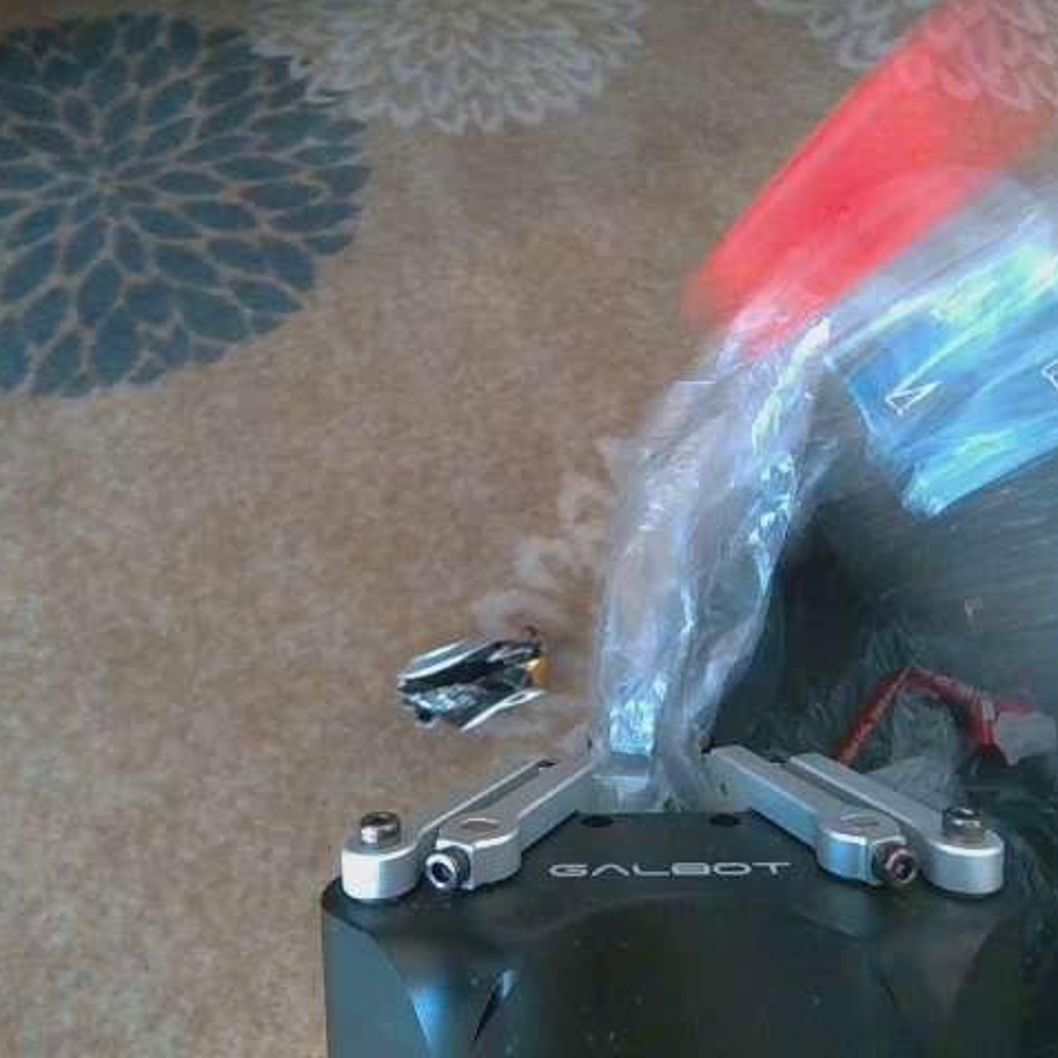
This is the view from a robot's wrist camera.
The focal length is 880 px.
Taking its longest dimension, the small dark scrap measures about 8 centimeters.
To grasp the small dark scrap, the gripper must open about 4 centimeters.
